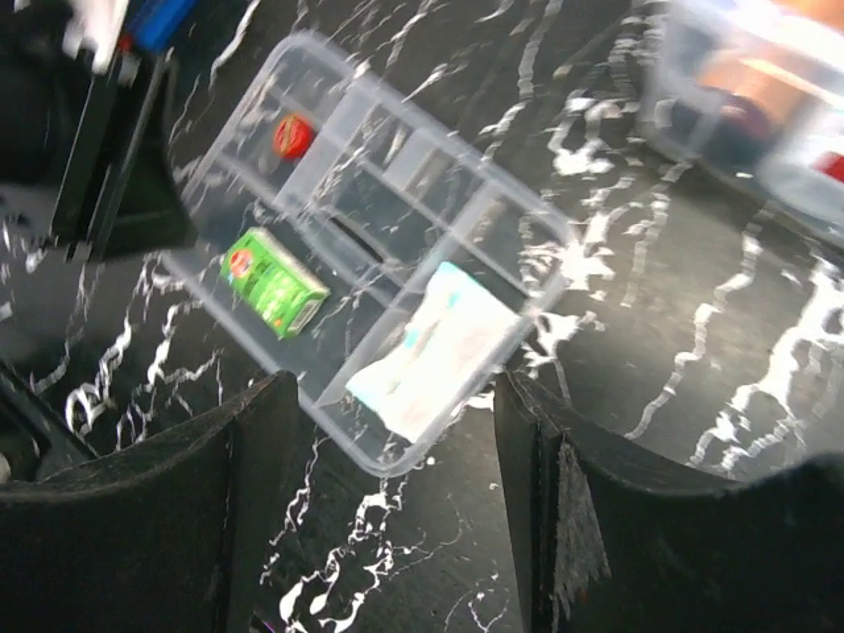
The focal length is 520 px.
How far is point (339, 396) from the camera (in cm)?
29.5
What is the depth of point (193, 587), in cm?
7.7
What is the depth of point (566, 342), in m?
0.257
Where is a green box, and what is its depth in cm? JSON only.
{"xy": [282, 290], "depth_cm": 27.9}
